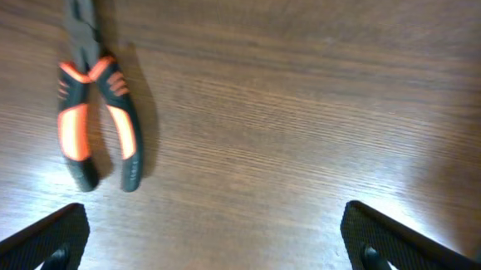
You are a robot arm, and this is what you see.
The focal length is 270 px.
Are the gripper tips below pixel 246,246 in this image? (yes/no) No.
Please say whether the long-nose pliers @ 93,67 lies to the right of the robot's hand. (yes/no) No.
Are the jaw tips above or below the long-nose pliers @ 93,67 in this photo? Below.
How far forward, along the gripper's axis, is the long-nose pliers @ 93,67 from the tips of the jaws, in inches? 3.6 in.
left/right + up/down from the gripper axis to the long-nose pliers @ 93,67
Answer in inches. 3.0 in to the left, 1.1 in up.
